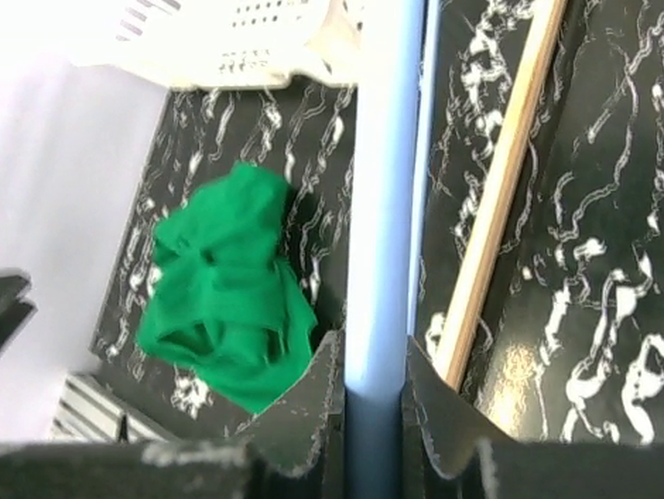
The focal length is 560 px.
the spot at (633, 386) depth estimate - 377 millimeters.
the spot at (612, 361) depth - 389 millimeters.
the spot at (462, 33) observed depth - 537 millimeters.
